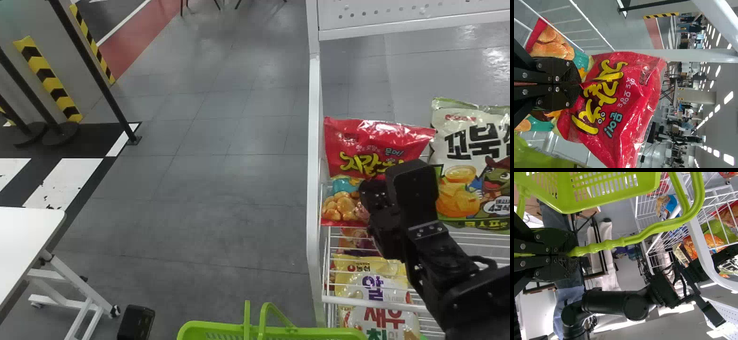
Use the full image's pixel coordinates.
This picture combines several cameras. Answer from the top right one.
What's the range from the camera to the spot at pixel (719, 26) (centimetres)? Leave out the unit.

14.0

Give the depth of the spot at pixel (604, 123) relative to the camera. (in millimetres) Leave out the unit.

144

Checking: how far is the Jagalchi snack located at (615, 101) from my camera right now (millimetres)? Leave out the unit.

147

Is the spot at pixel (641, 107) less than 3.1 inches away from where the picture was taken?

No.

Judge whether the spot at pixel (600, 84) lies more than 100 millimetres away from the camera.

Yes.

